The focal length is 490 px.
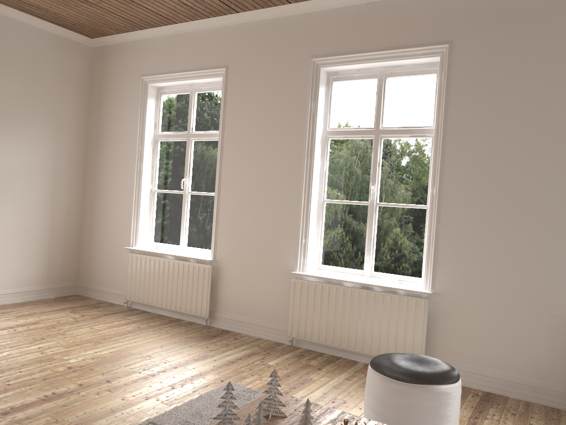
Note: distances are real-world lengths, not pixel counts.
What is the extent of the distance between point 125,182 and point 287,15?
2.60 metres

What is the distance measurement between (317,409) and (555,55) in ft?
9.51

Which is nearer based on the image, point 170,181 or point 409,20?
point 409,20

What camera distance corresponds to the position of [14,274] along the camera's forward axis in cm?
533

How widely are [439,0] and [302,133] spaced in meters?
1.54

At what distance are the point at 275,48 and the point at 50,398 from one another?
11.2ft

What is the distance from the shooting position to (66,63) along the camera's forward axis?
5.70 meters

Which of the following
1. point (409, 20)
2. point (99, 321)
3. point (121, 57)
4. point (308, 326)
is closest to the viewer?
point (409, 20)

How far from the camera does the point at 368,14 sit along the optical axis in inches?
164

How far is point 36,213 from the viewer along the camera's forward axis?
18.0 feet

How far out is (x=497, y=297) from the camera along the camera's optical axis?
3.59 meters

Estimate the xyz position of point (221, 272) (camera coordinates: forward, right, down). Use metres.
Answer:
(4.89, -0.61, 0.60)

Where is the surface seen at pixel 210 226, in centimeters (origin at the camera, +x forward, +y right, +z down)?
(524, -77, 15)

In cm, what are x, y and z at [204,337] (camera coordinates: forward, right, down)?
(449, -72, 115)

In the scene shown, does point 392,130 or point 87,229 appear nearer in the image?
point 392,130

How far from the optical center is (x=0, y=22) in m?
5.03

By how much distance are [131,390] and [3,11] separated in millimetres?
4156

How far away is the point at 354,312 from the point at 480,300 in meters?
0.99

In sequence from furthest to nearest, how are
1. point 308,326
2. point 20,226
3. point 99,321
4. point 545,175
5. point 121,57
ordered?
point 121,57 → point 20,226 → point 99,321 → point 308,326 → point 545,175

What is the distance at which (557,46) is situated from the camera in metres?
3.43

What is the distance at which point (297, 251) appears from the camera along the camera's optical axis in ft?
14.6

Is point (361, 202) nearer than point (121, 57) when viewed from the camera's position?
Yes

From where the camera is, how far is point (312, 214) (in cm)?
446
